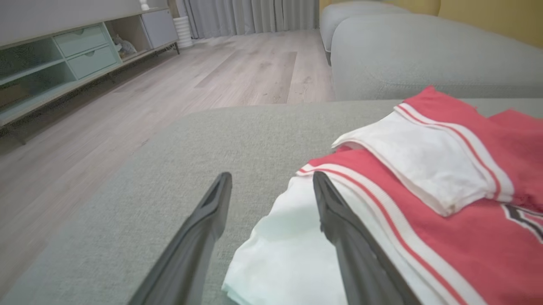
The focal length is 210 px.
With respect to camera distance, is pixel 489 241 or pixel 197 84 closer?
pixel 489 241

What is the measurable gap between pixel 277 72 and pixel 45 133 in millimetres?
1600

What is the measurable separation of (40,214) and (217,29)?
3.372m

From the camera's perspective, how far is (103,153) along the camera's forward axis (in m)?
0.977

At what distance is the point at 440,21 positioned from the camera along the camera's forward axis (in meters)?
0.830

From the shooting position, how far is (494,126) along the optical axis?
17.7cm

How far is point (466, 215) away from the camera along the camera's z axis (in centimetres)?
13.7

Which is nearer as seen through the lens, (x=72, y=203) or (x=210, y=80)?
(x=72, y=203)

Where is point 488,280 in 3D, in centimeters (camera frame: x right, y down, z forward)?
(12.4, 6.8, 11.1)

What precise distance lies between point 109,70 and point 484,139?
7.177 ft

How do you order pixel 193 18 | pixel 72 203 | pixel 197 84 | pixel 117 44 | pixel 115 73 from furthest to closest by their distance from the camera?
pixel 193 18 > pixel 115 73 > pixel 117 44 > pixel 197 84 > pixel 72 203

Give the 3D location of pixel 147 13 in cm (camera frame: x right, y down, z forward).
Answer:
(-121.9, -145.0, 195.8)

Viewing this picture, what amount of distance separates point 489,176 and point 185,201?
0.838 ft

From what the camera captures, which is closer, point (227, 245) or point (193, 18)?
point (227, 245)

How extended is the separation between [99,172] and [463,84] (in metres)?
1.257

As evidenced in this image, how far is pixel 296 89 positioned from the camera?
133.8cm

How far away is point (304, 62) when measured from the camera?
1.751 metres

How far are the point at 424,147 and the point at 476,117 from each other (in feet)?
0.273

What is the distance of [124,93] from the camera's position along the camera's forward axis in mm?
1615

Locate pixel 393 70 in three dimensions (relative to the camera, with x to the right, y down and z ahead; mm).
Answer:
(291, -221, 495)

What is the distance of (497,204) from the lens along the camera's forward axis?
0.144 metres

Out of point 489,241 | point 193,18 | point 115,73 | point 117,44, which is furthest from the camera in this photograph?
point 193,18

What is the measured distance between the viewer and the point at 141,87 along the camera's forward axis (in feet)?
5.481
